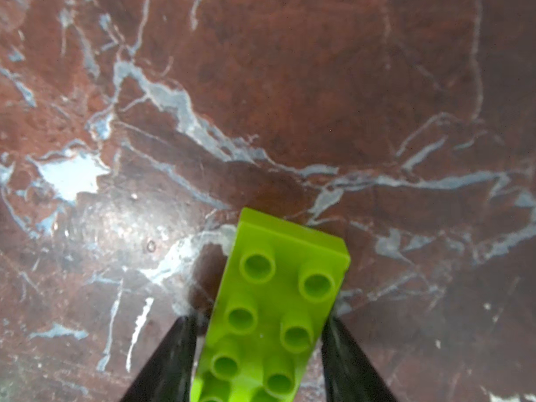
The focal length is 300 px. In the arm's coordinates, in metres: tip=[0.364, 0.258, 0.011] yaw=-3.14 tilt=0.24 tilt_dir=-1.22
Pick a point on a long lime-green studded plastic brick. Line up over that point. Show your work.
Long lime-green studded plastic brick: at (284, 280)
Going straight down, the gripper lands at: (258, 327)
Offset right in the picture ~ 0.008 m
Offset up in the picture ~ 0.023 m
Picture right, in the arm's axes = (cos(yaw), sin(yaw)) = (cos(-3.14), sin(-3.14)) = (-1.000, -0.002)
Picture up, in the arm's axes = (-sin(yaw), cos(yaw)) = (0.002, -1.000)
Move = offset right * picture right + offset up * picture up = 0.008 * (-1.000, -0.002) + 0.023 * (0.002, -1.000) = (-0.008, -0.023) m
New position = tip + move = (0.364, 0.258) + (-0.008, -0.023) = (0.356, 0.235) m
Distance to move = sqrt((-0.008)**2 + (-0.023)**2) = 0.024 m
Lined up before the move (within 0.02 m)? 0.024 >= 0.02, so no
